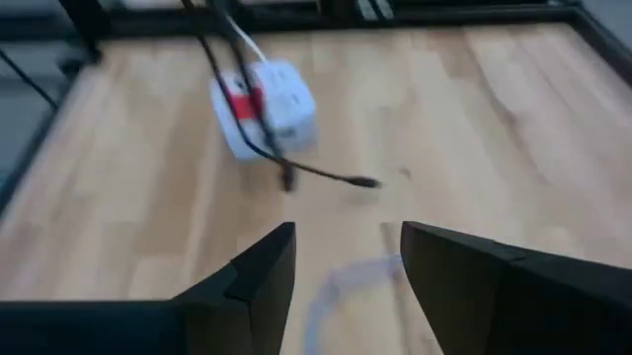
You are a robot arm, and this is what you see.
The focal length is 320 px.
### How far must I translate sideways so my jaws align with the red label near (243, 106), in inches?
3.1 in left

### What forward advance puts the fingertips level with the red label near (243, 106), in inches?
~8.5 in

